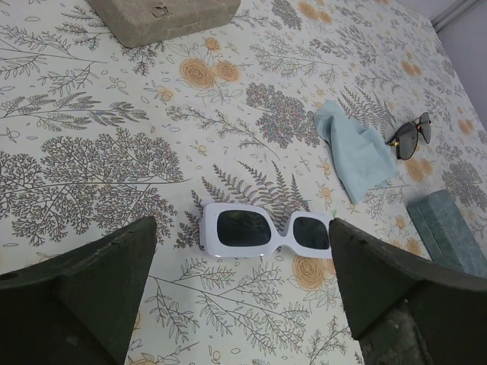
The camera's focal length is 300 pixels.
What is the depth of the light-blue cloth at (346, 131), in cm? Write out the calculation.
Real span ~ 13.6 cm
Endpoints: (330, 101), (376, 186)
Span in pixels = sqrt((376 - 330)**2 + (186 - 101)**2) = 97 px
Distance from the camera = focal length * real span / span in pixels = 300 * 13.6 / 97 = 42.1 cm
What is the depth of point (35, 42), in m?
0.248
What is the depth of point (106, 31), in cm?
28.7
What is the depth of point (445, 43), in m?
0.797
